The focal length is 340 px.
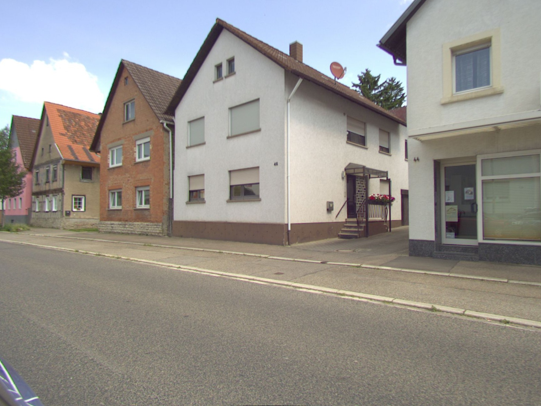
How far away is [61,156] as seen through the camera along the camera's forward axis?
28965 mm

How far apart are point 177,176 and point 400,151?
13144 millimetres

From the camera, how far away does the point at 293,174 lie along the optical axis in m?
12.9

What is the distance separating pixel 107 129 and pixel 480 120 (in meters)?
22.3

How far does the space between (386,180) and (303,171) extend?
25.0 feet

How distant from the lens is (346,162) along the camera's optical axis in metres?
15.7

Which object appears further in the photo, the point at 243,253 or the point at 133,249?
the point at 133,249

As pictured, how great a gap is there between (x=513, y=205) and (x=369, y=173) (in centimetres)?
765

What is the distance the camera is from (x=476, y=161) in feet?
28.5

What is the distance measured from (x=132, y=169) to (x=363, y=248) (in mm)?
14889

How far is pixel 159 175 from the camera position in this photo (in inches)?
725

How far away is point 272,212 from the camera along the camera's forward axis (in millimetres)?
12937

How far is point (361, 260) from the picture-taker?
9067mm

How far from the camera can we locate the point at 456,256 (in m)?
8.41

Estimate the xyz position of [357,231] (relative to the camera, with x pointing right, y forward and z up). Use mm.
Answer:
(3796, 14724, -1231)

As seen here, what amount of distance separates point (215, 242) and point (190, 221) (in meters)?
2.39

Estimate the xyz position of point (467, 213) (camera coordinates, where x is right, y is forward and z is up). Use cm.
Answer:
(598, 1021, -31)

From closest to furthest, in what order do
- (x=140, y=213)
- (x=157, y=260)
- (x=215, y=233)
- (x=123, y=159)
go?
(x=157, y=260)
(x=215, y=233)
(x=140, y=213)
(x=123, y=159)

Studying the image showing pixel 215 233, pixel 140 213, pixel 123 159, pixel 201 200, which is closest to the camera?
pixel 215 233

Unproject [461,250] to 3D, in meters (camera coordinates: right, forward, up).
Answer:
(4.87, 8.59, -1.17)

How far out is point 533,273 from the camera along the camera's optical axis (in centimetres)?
684

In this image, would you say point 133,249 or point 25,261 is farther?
point 133,249

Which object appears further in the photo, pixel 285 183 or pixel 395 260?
pixel 285 183
